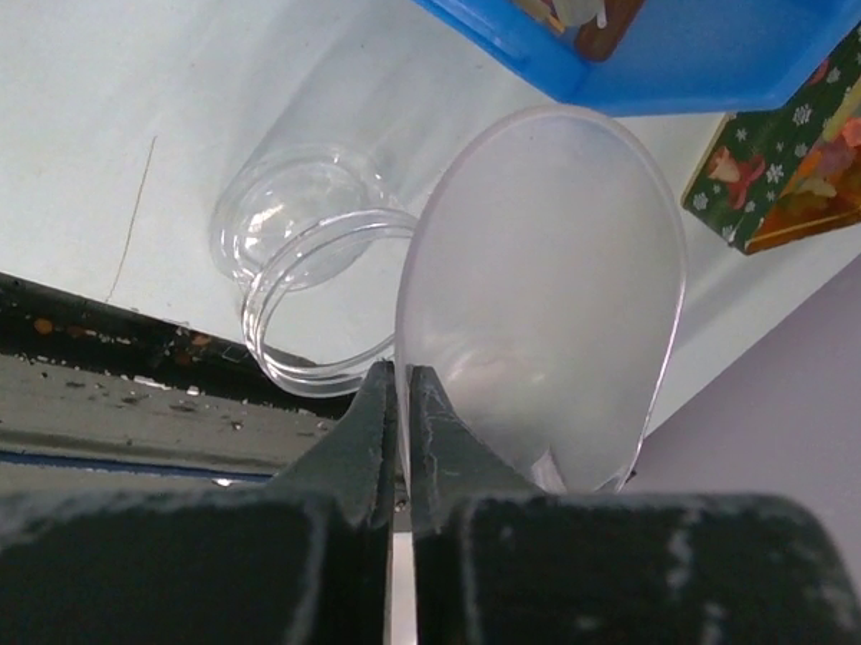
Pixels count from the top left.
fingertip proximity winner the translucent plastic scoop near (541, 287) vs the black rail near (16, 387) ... the translucent plastic scoop
